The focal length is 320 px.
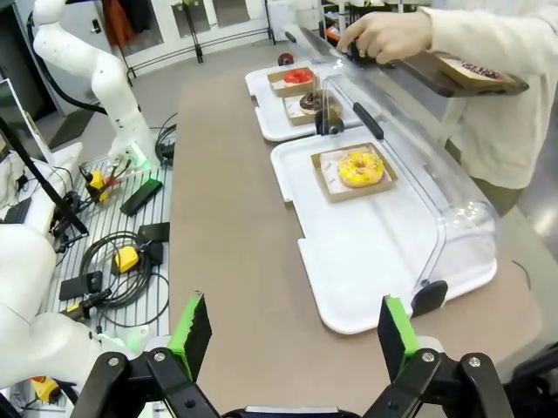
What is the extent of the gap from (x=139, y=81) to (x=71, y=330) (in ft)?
13.511

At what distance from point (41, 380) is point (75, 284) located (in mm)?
297

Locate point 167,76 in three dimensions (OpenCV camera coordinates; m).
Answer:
(-1.410, -1.770, 3.553)

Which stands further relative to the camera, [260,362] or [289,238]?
[289,238]

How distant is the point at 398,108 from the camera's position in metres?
0.473

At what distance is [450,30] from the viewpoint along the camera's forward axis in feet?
1.104

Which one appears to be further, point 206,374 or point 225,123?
point 225,123

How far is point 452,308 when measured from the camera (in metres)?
0.422

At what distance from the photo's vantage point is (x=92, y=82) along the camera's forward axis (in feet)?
2.596

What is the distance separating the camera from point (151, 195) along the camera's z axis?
93.5 cm

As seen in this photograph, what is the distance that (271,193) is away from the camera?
64.6 centimetres

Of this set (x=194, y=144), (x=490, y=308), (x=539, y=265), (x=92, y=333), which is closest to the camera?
(x=490, y=308)

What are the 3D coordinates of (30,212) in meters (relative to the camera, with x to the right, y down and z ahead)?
(-0.917, -0.012, 0.909)

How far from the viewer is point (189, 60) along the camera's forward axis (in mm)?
3815

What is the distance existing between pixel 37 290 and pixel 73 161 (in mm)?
940

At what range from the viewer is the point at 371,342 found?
1.365ft

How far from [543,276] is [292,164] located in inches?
59.75

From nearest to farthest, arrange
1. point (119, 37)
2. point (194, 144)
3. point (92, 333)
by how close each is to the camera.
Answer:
point (92, 333)
point (194, 144)
point (119, 37)

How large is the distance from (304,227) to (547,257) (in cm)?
161.1

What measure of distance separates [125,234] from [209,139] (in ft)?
1.201

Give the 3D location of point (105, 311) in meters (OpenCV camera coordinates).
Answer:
(-0.426, 0.233, 0.667)

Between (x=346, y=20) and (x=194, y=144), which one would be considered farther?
(x=346, y=20)

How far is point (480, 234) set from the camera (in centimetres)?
33.6
